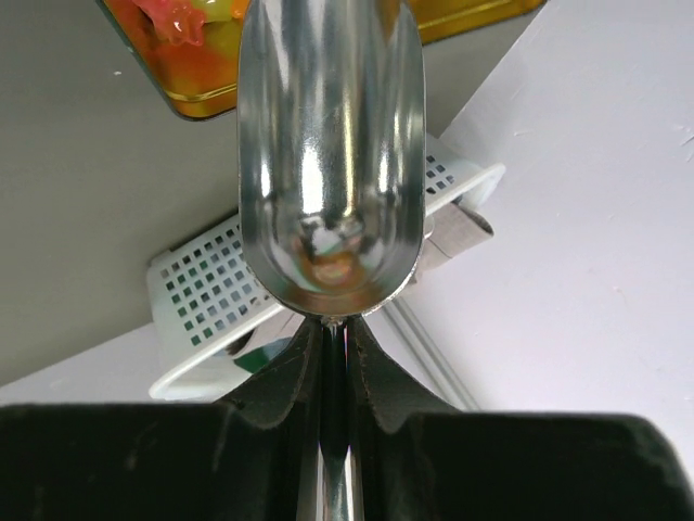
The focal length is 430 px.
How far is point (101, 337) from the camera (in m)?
0.442
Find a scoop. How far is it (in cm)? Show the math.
Pixel: (331, 111)
Opposite edges: (240, 159), (424, 159)
Span in pixels = 424 - 240 = 184 px
Physical span ~ 4.9 cm
Distance = focal length * physical span / span in pixels = 430 * 4.9 / 184 = 11.5 cm
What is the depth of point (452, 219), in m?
0.437
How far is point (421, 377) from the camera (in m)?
0.651
